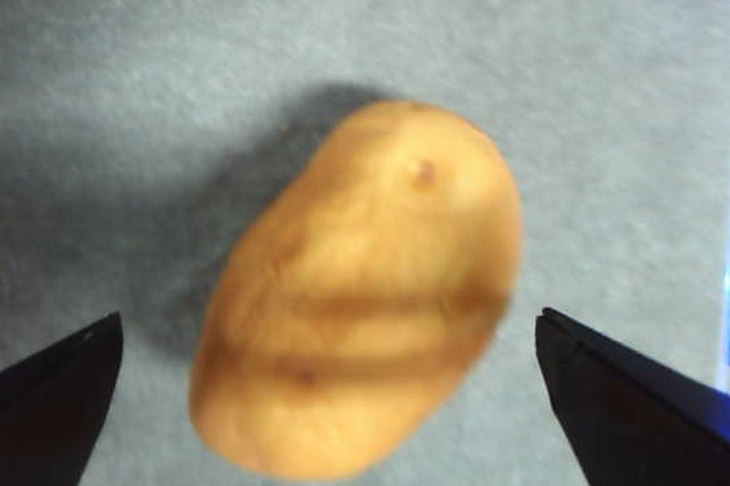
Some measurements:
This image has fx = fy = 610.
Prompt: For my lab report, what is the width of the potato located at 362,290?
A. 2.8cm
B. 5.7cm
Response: B.

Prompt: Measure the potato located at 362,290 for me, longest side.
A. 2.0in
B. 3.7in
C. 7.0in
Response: B.

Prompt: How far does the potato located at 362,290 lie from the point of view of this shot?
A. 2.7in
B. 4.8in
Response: B.

